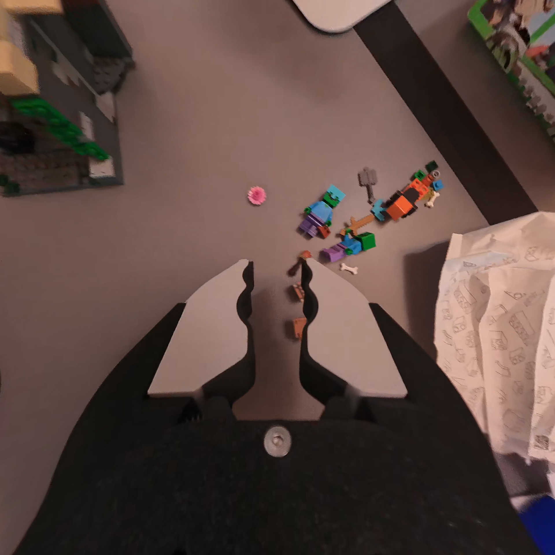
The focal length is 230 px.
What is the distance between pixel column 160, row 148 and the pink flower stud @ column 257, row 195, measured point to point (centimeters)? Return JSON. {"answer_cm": 9.4}
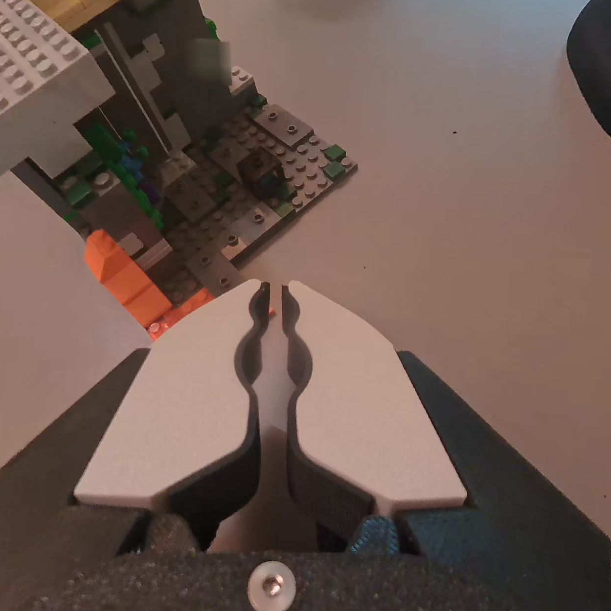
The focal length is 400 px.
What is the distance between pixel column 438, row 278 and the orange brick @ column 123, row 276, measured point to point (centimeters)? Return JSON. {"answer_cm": 13.2}
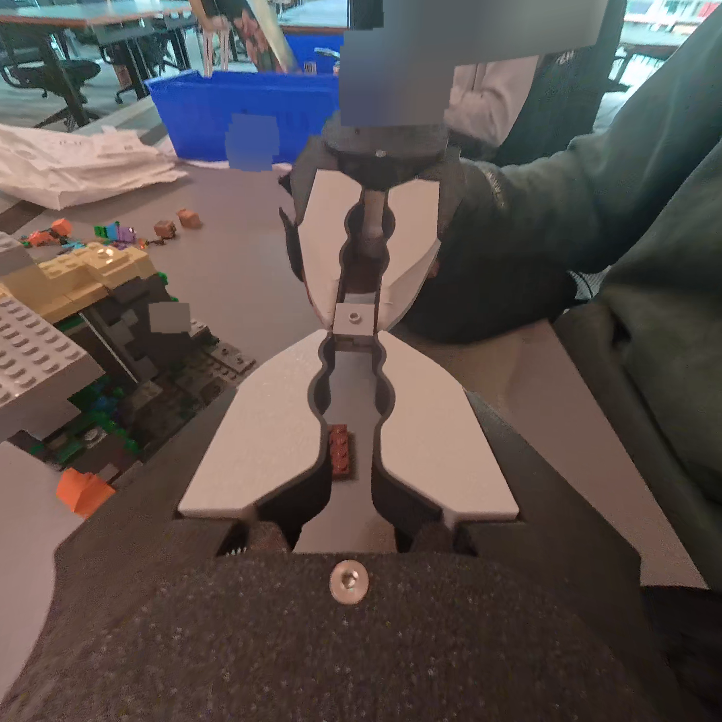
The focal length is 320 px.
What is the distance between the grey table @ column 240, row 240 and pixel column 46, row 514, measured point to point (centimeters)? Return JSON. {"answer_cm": 29.9}
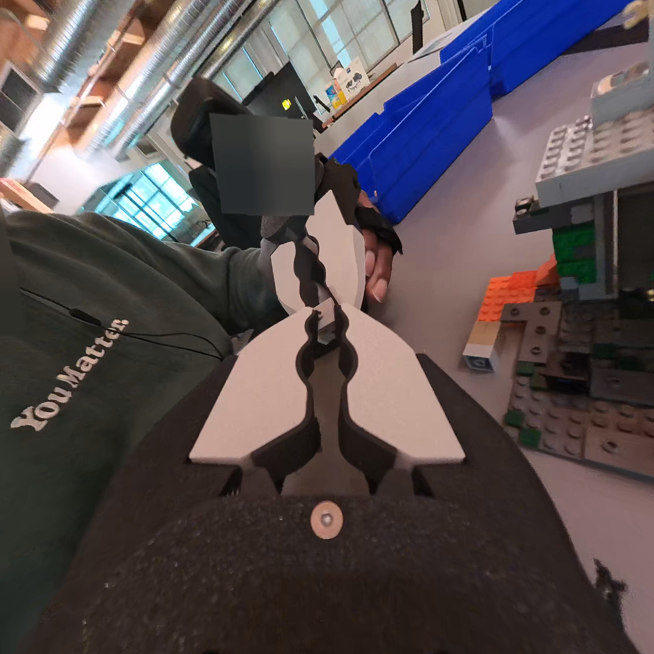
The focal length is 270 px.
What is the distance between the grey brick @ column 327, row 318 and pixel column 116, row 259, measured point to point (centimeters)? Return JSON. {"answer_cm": 29.9}
